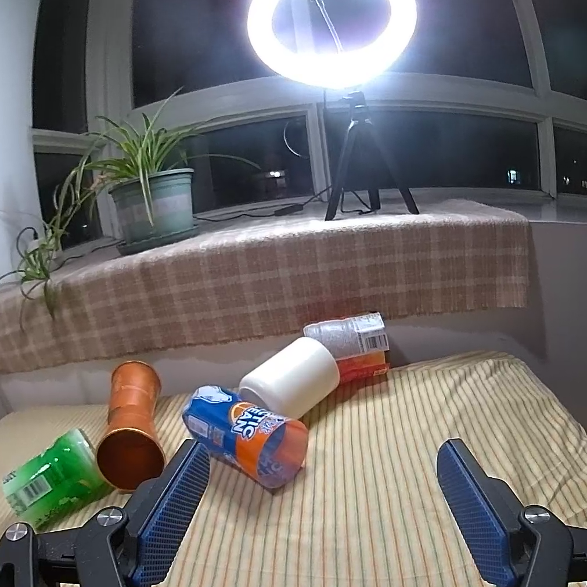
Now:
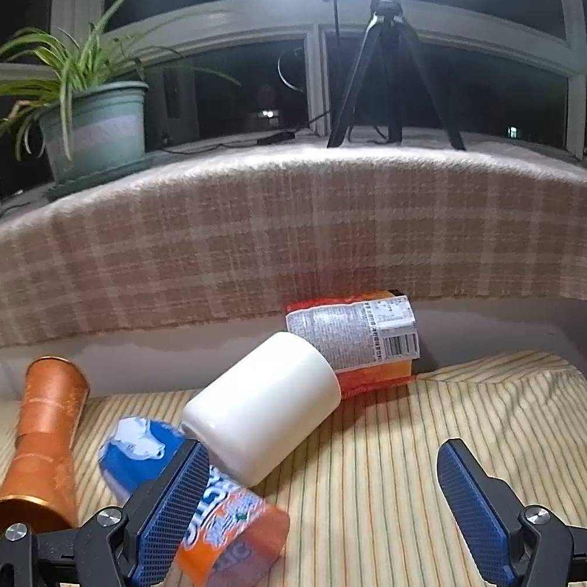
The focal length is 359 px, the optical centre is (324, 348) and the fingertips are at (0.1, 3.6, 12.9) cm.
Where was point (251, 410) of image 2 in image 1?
[284, 377]
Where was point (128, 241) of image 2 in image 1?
[198, 283]
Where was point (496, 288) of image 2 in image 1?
[447, 305]
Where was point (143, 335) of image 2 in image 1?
[203, 349]
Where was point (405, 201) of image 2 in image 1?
[375, 252]
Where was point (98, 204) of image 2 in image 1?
[176, 257]
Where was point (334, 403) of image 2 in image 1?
[336, 381]
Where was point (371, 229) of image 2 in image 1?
[355, 272]
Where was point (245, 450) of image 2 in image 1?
[282, 399]
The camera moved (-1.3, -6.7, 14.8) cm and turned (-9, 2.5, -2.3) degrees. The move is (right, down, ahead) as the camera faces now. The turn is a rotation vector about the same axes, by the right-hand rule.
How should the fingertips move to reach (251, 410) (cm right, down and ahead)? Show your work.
Same point in image 1: (284, 377)
Lens distortion: small
Without the rotation = (284, 377) rotated by (9, -2.5, 2.3) degrees = (268, 319)
Parallax in y = 319 − 410 = -91 px
Pixels from centre = 319 − 348 = -29 px
Depth = (focal length × move down − pixels from centre × move ahead) / parallax = (359 × (-6.7) − (-29) × 14.8) / (-91) = (-2405.3 − (-429.2)) / (-91) = -1976.1 / (-91) = 21.7 cm
Right of the camera ≈ -4.5 cm
Down from the camera ≈ 3.9 cm
Offset = (right, down, depth) − fingertips = (-4.5, 3.9, 21.7) − (0.1, 3.6, 12.9) = (-4.6, 0.3, 8.8) cm
Between the fingers? no
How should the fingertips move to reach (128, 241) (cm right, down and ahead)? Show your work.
Same point in image 1: (198, 283)
Lens distortion: too large to triangulate
Depth by eye ≈ 25.2 cm
Right of the camera ≈ -16.0 cm
Down from the camera ≈ -8.7 cm
Offset = (right, down, depth) − fingertips = (-16.0, -8.7, 25.2) − (0.1, 3.6, 12.9) = (-16.1, -12.3, 12.3) cm
Between the fingers? no
